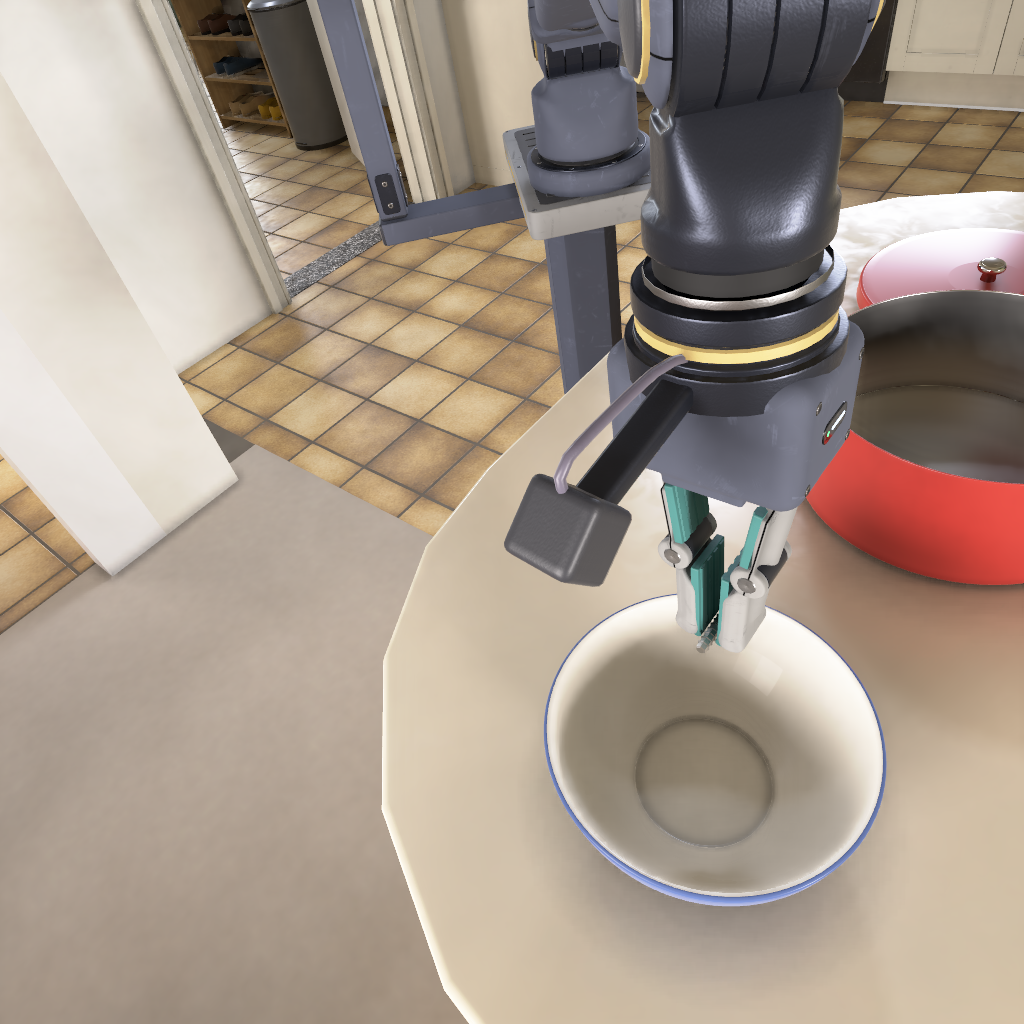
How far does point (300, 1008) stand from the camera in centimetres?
114.9

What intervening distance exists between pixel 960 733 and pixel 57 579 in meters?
2.13

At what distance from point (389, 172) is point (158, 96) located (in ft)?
6.36

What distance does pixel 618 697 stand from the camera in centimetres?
39.2

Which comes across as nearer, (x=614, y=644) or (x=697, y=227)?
(x=697, y=227)

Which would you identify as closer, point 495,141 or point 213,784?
point 213,784

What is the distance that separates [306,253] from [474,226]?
2.58m

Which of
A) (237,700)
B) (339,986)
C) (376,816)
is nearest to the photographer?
(339,986)

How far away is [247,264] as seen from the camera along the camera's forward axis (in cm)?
265.3

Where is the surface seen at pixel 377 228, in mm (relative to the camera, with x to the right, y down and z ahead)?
(-593, -1250, 3203)

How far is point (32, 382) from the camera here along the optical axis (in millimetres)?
1599

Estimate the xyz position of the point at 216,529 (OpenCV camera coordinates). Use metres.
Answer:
(-0.805, 0.048, 1.979)

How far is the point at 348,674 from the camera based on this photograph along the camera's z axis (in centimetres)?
157.8

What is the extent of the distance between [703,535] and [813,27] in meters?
0.19

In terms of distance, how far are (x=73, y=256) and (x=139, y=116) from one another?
0.92 metres

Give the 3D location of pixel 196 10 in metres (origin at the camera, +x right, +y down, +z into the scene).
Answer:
(-1.875, -2.980, 4.317)

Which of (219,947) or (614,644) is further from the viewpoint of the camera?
(219,947)

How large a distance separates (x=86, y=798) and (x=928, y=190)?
10.490 ft

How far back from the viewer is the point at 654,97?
183 mm

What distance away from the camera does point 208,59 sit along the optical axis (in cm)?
446.5

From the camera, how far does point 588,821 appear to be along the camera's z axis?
32.9cm

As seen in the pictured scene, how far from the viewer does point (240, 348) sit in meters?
2.66

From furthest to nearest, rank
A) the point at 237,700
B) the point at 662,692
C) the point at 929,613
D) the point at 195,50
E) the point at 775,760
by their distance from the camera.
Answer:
the point at 195,50, the point at 237,700, the point at 929,613, the point at 662,692, the point at 775,760
